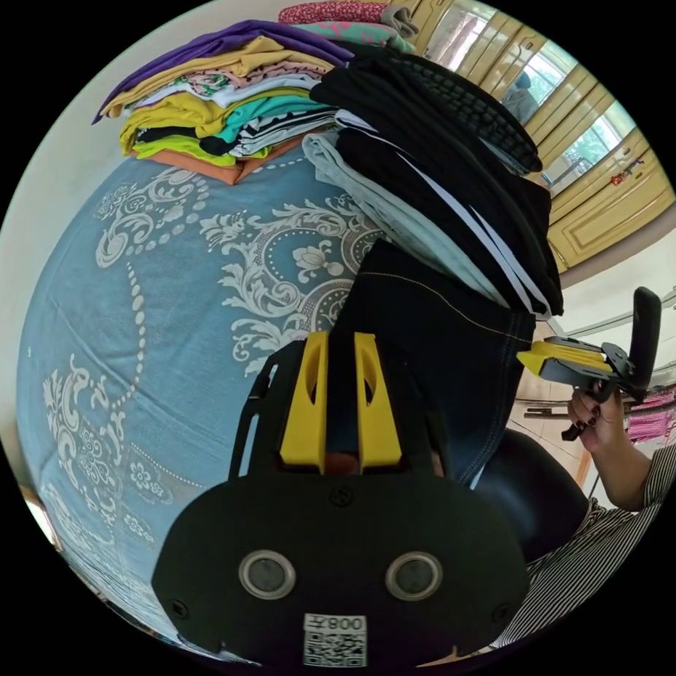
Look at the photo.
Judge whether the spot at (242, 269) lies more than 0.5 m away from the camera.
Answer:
Nope
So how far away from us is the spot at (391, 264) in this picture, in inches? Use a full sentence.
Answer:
In this image, the depth of the spot at (391, 264) is roughly 10.4 in.
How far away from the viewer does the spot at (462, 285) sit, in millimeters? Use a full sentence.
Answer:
The spot at (462, 285) is at a depth of 265 mm.
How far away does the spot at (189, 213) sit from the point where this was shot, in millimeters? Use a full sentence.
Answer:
In this image, the depth of the spot at (189, 213) is roughly 253 mm.
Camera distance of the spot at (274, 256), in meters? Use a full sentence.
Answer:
The spot at (274, 256) lies at roughly 0.262 m from the camera.
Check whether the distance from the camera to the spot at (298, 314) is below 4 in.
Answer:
Nope
